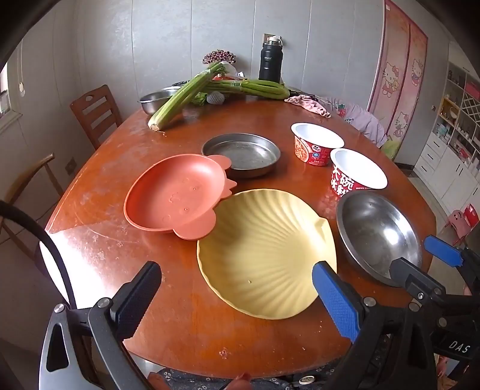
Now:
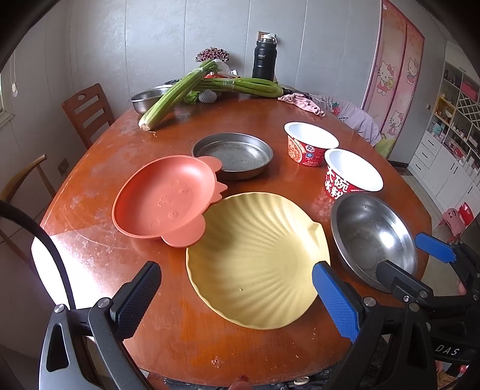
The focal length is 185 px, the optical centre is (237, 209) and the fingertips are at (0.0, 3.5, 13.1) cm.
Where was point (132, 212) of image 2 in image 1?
[143, 207]
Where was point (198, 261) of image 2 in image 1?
[209, 254]
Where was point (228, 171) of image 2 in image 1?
[237, 169]
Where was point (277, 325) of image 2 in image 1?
[285, 316]
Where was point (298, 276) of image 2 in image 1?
[305, 270]
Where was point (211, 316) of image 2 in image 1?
[221, 307]
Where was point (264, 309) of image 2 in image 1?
[273, 300]
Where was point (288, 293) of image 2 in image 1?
[296, 286]
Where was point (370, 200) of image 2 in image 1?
[375, 198]
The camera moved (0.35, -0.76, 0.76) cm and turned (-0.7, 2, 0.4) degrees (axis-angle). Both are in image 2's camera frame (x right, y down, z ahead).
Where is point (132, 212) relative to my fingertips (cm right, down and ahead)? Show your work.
Match in image 1: (143, 207)
Lens distortion: too large to triangulate
Depth ≈ 21.4 cm
Right of the camera ≈ -13.9 cm
Down from the camera ≈ 0.3 cm
From the fingertips = (right, down, depth) − fingertips = (-13.9, 0.3, 21.4) − (0.0, 3.5, 13.1) = (-13.9, -3.2, 8.3) cm
Between the fingers? no
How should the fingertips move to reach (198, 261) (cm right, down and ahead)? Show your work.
Match in image 1: (209, 254)
Lens distortion: small
Corrected for the turn = (209, 254) rotated by (0.7, -2, -0.4) degrees = (203, 252)
Shift in y = 252 − 261 = -9 px, too small to triangulate
Depth ≈ 16.8 cm
Right of the camera ≈ -3.8 cm
Down from the camera ≈ 4.9 cm
From the fingertips = (right, down, depth) − fingertips = (-3.8, 4.9, 16.8) − (0.0, 3.5, 13.1) = (-3.8, 1.4, 3.7) cm
Between the fingers? no
